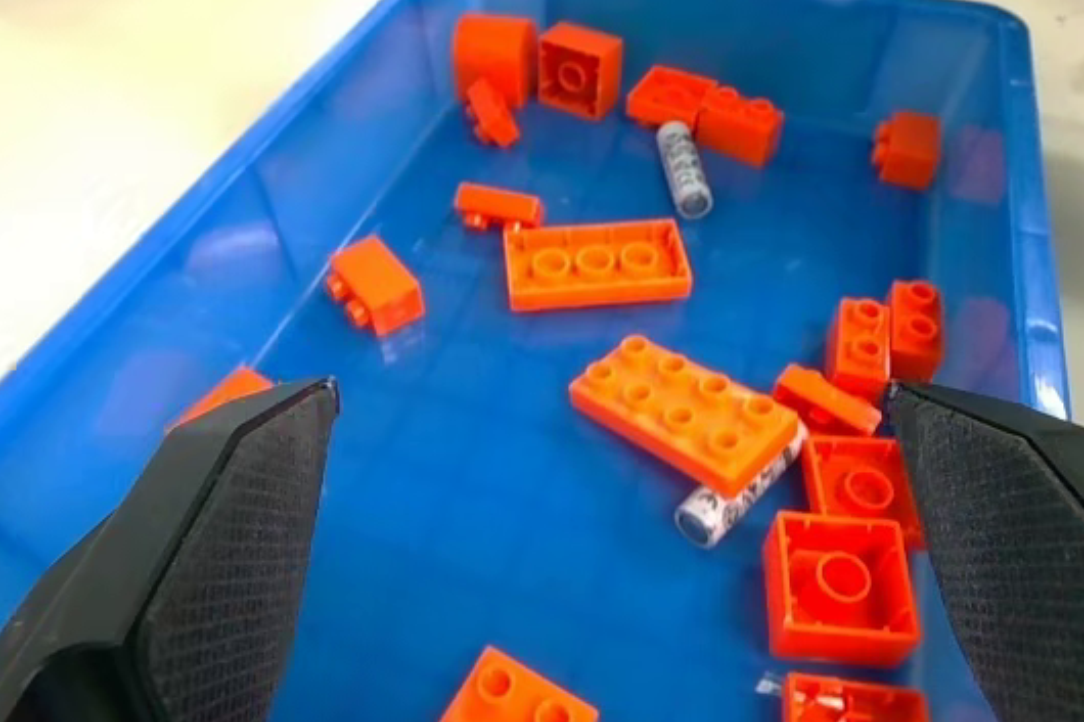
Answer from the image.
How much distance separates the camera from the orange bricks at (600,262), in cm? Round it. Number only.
26
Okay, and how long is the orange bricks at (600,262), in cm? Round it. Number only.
6
